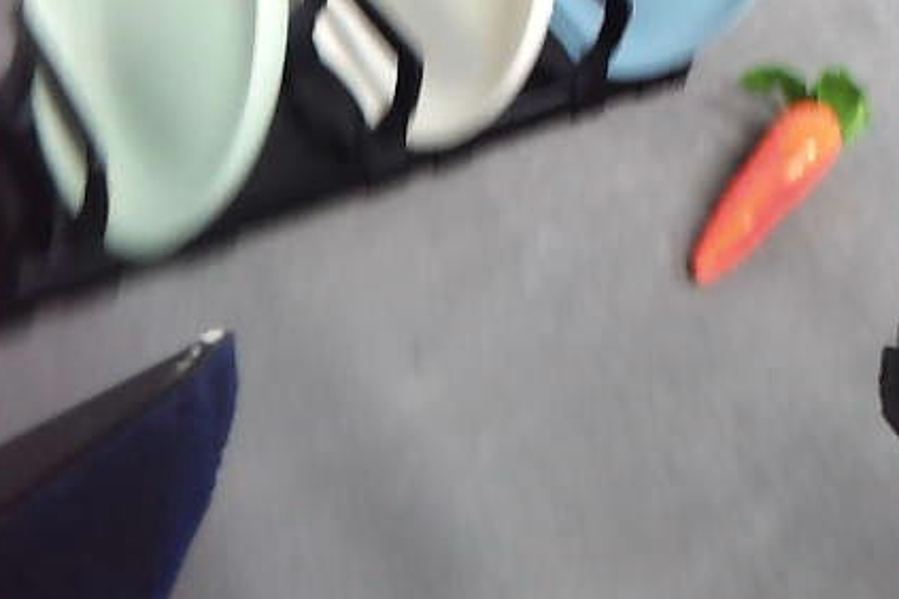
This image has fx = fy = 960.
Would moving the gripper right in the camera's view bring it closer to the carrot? Yes.
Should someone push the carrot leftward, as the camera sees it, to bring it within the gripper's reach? Yes.
